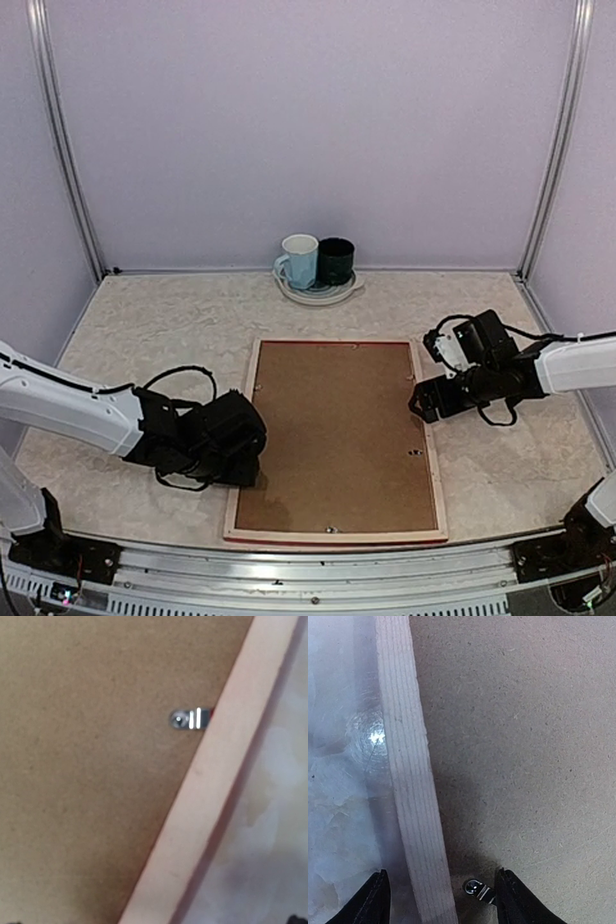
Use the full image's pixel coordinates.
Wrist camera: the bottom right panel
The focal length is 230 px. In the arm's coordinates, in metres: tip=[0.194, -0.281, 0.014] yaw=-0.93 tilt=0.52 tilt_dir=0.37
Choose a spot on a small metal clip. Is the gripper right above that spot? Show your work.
Small metal clip: pixel (476, 888)
Where the gripper would land: (442, 882)
Offset right in the picture ≈ 0.017 m
Offset up in the picture ≈ -0.006 m
Picture right, in the arm's axes = (cos(yaw), sin(yaw)) = (cos(-0.93), sin(-0.93)) = (0.598, -0.802)
Picture up, in the arm's axes = (-sin(yaw), cos(yaw)) = (0.802, 0.598)
Move = offset right × picture right + offset up × picture up = 0.017 × (0.598, -0.802) + (-0.006) × (0.802, 0.598) = (0.005, -0.017) m
Goal = tip + move = (0.194, -0.281) + (0.005, -0.017) = (0.199, -0.298) m
Distance to move = √(0.005² + (-0.017)²) = 0.018 m
Lined up (within 0.02 m)? 0.018 < 0.02, so yes
